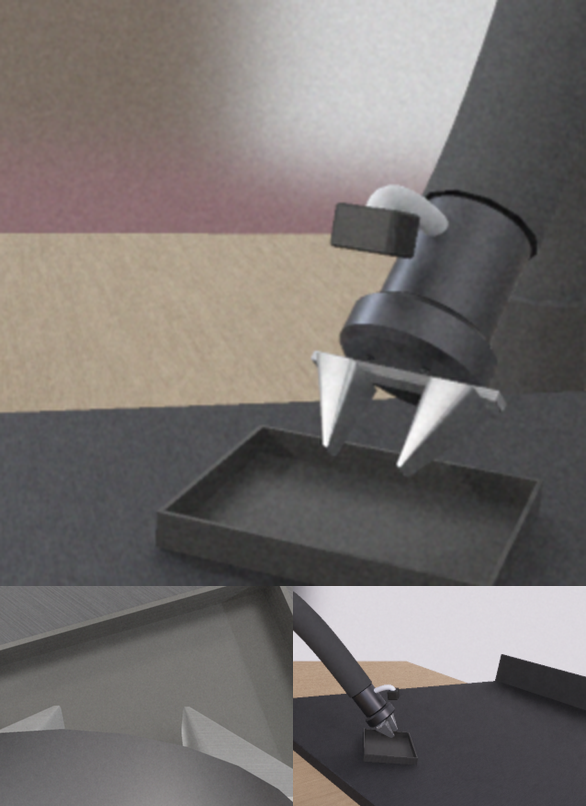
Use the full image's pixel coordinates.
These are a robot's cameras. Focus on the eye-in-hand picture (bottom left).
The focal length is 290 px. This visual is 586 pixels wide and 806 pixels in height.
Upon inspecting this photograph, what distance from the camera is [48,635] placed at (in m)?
0.14

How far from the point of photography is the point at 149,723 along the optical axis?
0.14m

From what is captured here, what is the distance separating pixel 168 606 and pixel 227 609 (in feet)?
0.11

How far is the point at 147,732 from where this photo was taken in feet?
0.47

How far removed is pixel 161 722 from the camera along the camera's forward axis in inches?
5.65

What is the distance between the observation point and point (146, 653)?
0.15 meters

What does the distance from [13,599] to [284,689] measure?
0.519ft

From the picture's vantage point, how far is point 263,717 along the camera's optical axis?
141mm

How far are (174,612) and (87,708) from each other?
68 millimetres

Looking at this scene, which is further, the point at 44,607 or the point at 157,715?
the point at 44,607

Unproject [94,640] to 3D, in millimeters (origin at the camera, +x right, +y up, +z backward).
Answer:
(-28, 30, -156)

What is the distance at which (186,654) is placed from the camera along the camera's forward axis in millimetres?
150

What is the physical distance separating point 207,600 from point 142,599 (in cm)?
3.8

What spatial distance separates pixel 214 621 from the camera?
0.15 m

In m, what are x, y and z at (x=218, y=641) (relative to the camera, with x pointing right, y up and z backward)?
(0.038, 0.029, -0.151)
